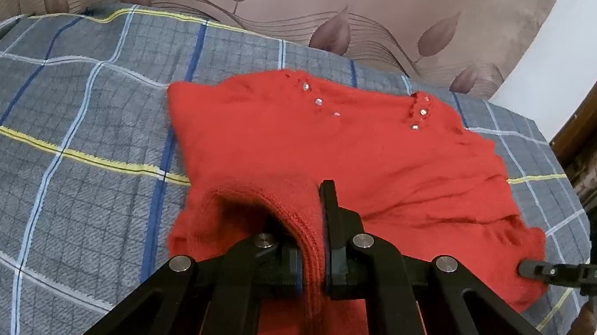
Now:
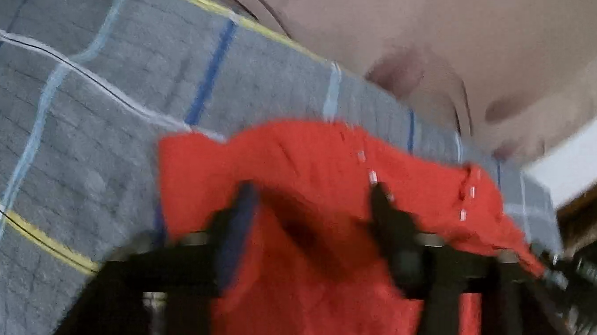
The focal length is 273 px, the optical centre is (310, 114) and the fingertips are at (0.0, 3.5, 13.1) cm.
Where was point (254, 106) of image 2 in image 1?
[227, 72]
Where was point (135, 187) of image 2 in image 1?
[154, 119]
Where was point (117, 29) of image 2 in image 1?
[129, 44]
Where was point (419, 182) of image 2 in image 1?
[364, 106]
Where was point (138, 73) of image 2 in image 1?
[147, 66]
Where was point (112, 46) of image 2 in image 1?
[127, 54]
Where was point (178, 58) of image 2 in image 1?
[172, 53]
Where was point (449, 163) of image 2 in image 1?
[395, 94]
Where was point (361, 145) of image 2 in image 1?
[304, 81]
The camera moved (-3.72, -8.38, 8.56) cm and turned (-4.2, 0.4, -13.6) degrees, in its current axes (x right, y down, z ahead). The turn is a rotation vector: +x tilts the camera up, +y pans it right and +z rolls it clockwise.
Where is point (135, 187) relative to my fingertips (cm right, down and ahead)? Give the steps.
Match in image 1: (154, 119)
Lens distortion: too large to triangulate
Depth ≈ 12.5 cm
Right of the camera ≈ -9.7 cm
Down from the camera ≈ 4.1 cm
From the fingertips = (right, down, depth) − fingertips = (-9.7, 4.1, 12.5) − (0.0, 3.5, 13.1) = (-9.7, 0.6, -0.6) cm
Between the fingers? no
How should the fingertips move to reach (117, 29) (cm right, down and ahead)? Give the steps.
Match in image 1: (129, 44)
Lens distortion: too large to triangulate
Depth ≈ 16.5 cm
Right of the camera ≈ -14.9 cm
Down from the camera ≈ -6.6 cm
From the fingertips = (right, down, depth) − fingertips = (-14.9, -6.6, 16.5) − (0.0, 3.5, 13.1) = (-14.9, -10.1, 3.4) cm
Between the fingers? no
